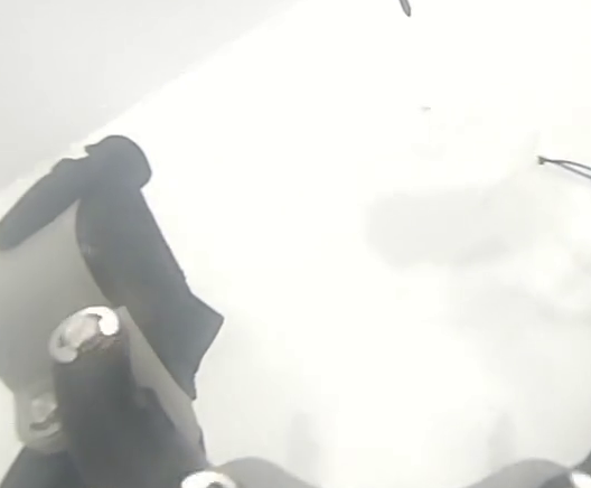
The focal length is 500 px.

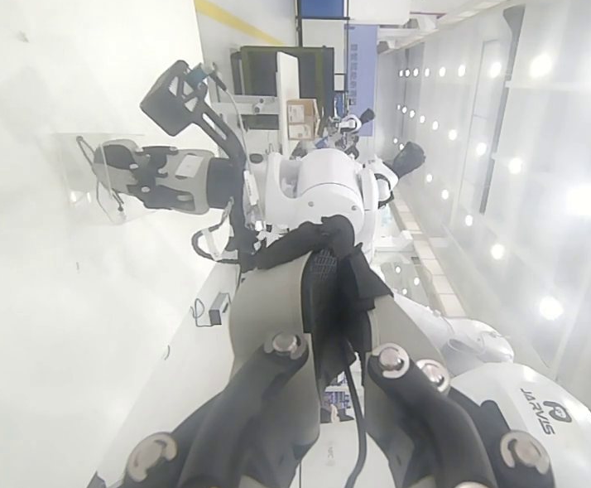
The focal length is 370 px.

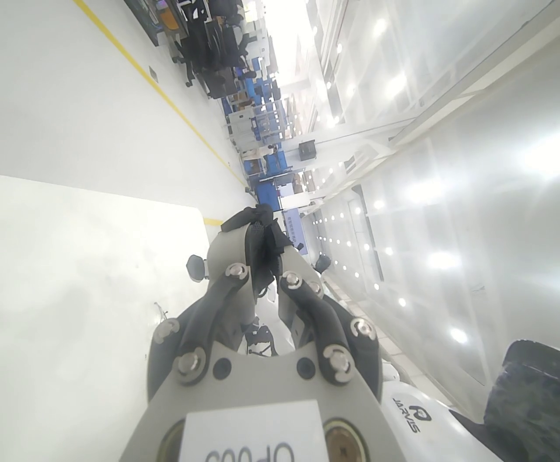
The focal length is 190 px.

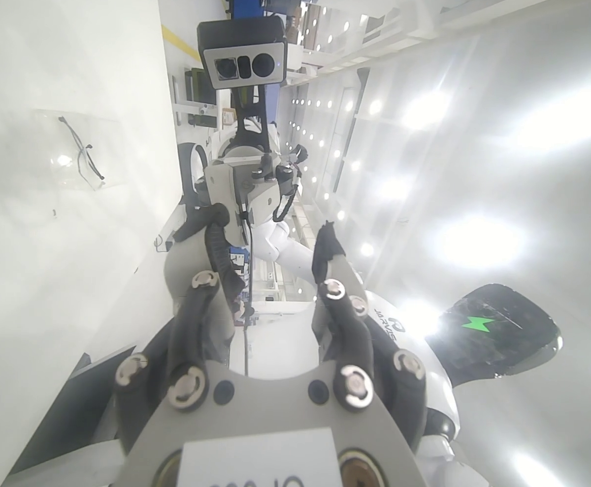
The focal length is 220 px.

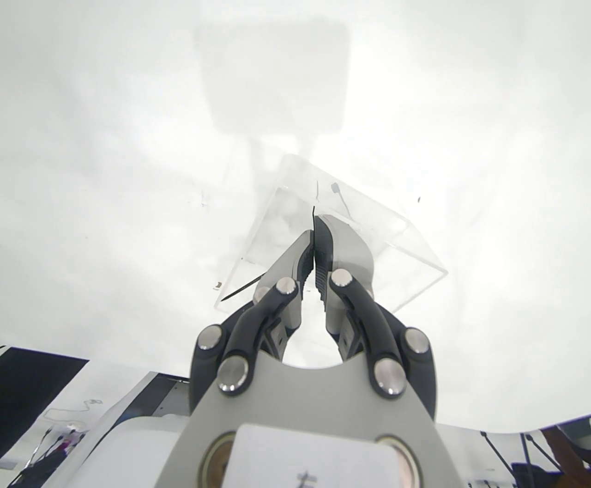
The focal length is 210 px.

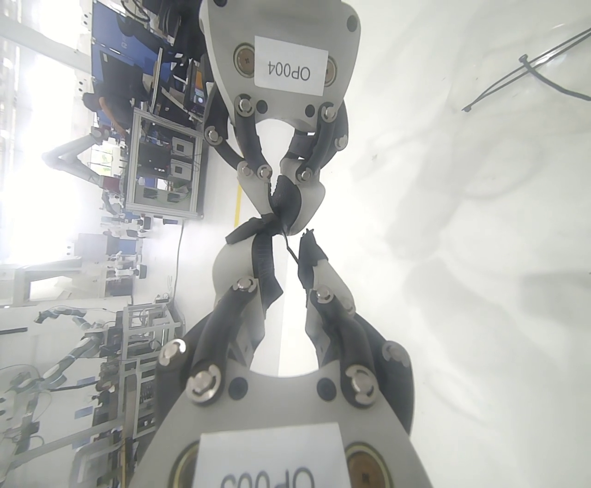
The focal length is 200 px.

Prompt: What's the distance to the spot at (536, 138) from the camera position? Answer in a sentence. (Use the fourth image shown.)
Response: Seen from the camera, the spot at (536, 138) lies at a depth of 146.1 inches.

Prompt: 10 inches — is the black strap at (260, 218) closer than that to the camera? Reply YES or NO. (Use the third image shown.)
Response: YES

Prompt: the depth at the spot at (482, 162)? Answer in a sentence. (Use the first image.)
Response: The z-distance from the camera to the spot at (482, 162) is 14.5 inches.

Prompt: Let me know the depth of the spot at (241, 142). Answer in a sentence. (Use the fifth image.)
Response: Seen from the camera, the spot at (241, 142) lies at a depth of 4.4 inches.

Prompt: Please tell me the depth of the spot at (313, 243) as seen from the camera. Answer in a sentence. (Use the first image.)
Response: The depth of the spot at (313, 243) is 14.7 inches.

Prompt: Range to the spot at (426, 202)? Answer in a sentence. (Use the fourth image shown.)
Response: The depth of the spot at (426, 202) is 191.0 inches.

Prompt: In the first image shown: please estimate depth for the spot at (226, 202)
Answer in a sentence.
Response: From where the picture was taken, the spot at (226, 202) is about 15.9 inches away.

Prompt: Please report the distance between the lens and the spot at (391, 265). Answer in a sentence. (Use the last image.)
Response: Measured from the camera, the spot at (391, 265) is 11.0 inches away.

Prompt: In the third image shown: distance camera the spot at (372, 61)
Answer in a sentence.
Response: In camera coordinates, the spot at (372, 61) has a depth of 204.7 inches.

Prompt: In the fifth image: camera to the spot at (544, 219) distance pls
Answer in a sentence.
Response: The depth at the spot at (544, 219) is 5.0 inches.

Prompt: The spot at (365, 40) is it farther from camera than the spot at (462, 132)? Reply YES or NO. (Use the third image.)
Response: YES

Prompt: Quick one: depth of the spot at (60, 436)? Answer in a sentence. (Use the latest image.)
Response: The spot at (60, 436) is at a depth of 121.2 inches.

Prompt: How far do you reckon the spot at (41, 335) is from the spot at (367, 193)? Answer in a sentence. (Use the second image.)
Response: The 3D distance between the spot at (41, 335) and the spot at (367, 193) comes to 13.5 inches.

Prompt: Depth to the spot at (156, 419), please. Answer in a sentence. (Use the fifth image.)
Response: Relative to the camera, the spot at (156, 419) sits at a depth of 12.3 inches.

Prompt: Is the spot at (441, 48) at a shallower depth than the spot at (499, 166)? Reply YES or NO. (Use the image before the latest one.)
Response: YES

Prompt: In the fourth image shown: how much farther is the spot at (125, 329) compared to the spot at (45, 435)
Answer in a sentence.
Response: Subtracting the depth of the spot at (45, 435) from that of the spot at (125, 329) gives 53.7 inches.

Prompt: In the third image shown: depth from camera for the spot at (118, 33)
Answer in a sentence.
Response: The distance from the camera to the spot at (118, 33) is 67.0 inches.

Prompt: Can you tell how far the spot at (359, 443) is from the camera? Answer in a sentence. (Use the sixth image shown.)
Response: The depth of the spot at (359, 443) is 2.0 inches.

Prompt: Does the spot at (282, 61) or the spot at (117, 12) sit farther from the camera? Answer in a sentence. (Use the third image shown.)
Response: Checking the spot at (282, 61) against the spot at (117, 12), the farther from the camera turns out to be the spot at (282, 61).

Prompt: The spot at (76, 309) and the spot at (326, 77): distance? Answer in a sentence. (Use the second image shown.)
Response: As the crow flies, the spot at (76, 309) to the spot at (326, 77) is 129.4 inches.

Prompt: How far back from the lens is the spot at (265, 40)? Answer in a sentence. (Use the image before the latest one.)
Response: The distance from the camera to the spot at (265, 40) is 3.5 inches.

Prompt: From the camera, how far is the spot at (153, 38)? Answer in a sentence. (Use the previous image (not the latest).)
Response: The camera is separated from the spot at (153, 38) by 3.5 inches.

